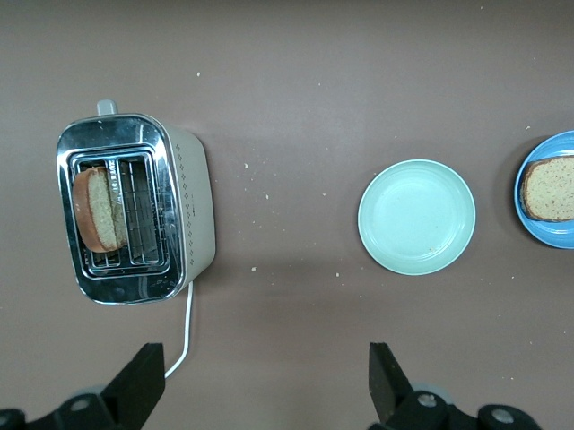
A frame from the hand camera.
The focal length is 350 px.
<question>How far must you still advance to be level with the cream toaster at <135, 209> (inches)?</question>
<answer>12.3 in</answer>
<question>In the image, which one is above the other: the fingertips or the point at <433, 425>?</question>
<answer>the fingertips</answer>
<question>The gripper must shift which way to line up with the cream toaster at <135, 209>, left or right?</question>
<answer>left</answer>
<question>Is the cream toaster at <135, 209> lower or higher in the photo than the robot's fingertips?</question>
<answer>higher</answer>
